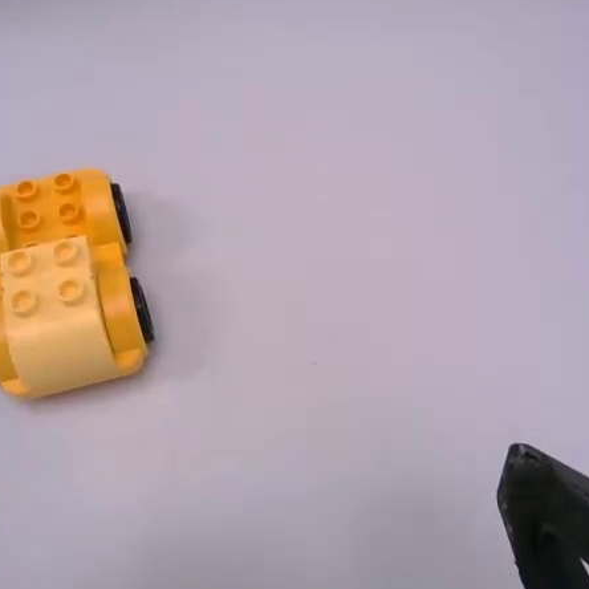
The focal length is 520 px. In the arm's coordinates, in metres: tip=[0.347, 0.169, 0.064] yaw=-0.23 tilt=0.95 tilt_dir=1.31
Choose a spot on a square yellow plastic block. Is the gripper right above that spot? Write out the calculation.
Square yellow plastic block: at (61, 352)
Spot straight below the gripper: (238, 521)
Error right in the image: about -0.061 m
Error up in the image: about 0.051 m
Image right, in the arm's axes = (cos(yaw), sin(yaw)) = (cos(-0.23), sin(-0.23)) = (0.974, -0.228)
Image up, in the arm's axes = (-sin(yaw), cos(yaw)) = (0.228, 0.974)
Move = error right * image right + error up * image up = -0.061 * (0.974, -0.228) + 0.051 * (0.228, 0.974) = (-0.048, 0.064) m
Goal = tip + move = (0.347, 0.169) + (-0.048, 0.064) = (0.299, 0.233) m
Distance to move = sqrt((-0.048)^2 + 0.064^2) = 0.080 m
Lined up (within 0.02 m)? 0.080 >= 0.02, so no
